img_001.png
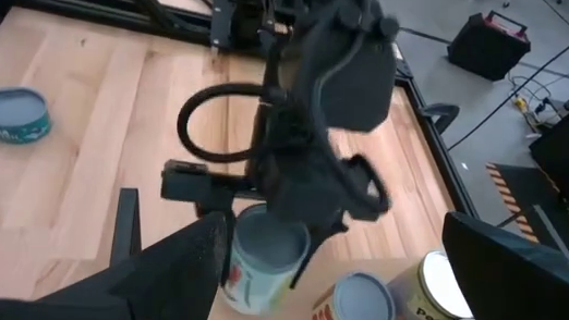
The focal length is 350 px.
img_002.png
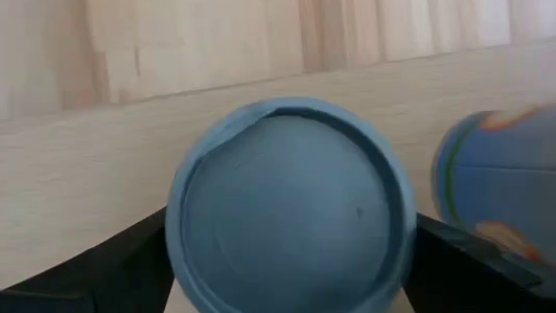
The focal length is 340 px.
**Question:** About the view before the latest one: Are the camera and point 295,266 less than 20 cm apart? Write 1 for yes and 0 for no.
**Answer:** 0

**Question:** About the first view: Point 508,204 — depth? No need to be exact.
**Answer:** 205 cm.

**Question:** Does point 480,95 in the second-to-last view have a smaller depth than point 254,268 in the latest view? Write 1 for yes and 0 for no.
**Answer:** 0

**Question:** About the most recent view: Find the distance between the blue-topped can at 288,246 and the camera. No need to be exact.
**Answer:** 9 cm.

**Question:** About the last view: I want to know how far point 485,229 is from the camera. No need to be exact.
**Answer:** 14 cm.

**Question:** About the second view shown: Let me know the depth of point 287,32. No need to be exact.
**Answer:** 20 cm.

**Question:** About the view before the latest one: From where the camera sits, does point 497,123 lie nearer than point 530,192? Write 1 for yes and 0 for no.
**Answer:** 0

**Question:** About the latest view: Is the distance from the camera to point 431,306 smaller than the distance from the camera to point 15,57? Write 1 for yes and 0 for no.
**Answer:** 1

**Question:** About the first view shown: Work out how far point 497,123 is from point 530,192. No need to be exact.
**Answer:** 71 cm.

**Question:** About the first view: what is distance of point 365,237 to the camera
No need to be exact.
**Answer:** 51 cm.

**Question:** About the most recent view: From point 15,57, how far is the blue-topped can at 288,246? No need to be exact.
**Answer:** 18 cm.

